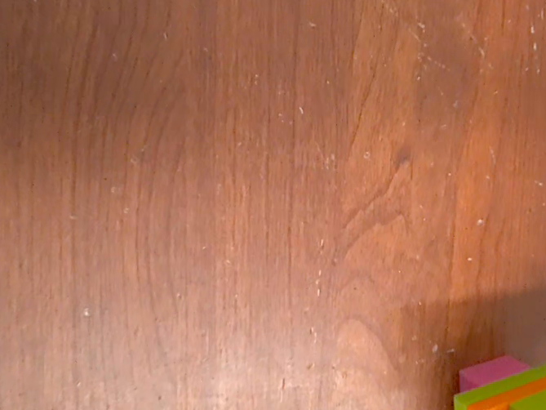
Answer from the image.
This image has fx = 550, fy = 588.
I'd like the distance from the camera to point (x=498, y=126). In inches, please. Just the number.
10.0
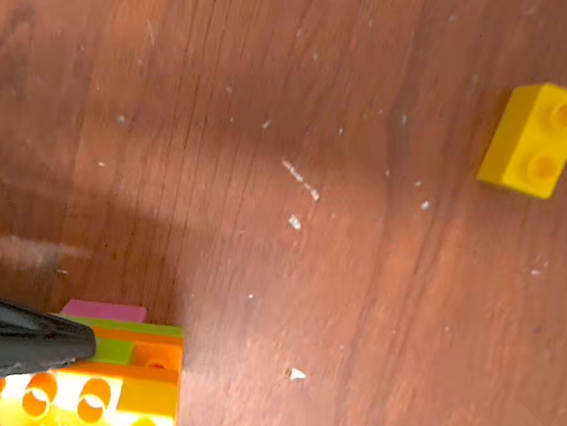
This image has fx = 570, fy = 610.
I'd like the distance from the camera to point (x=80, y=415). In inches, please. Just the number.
6.0
